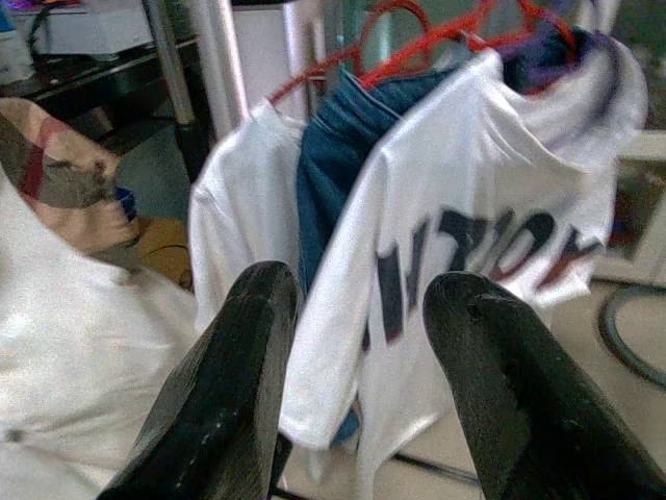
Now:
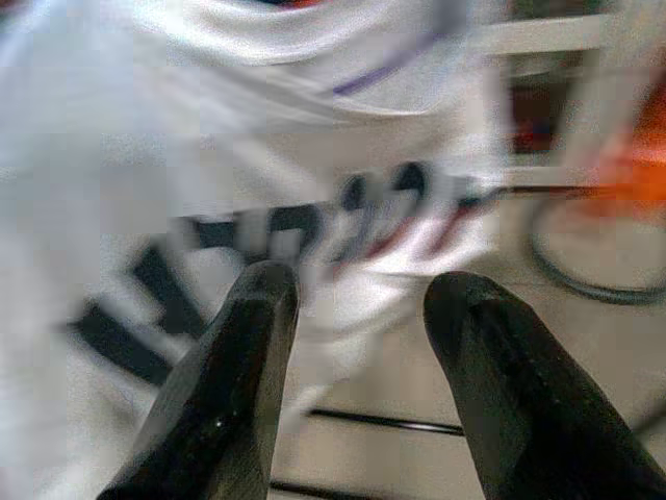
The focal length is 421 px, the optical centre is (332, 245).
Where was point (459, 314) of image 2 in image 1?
on the gripper
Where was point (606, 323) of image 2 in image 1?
out of view
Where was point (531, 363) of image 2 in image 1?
on the gripper
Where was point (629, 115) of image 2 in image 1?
out of view
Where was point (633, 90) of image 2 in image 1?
out of view
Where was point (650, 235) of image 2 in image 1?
out of view
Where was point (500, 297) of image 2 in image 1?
on the gripper
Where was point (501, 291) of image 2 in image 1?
on the gripper
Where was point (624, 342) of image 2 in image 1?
out of view
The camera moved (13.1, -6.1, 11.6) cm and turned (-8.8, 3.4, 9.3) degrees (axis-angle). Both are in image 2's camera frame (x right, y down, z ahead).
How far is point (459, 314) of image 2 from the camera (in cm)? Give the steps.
Match in image 1: it moves with the camera, so can't triangulate
Depth ≈ 8.2 cm
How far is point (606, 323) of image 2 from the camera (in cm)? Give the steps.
Match in image 1: out of view, so can't triangulate
Depth ≈ 81.9 cm
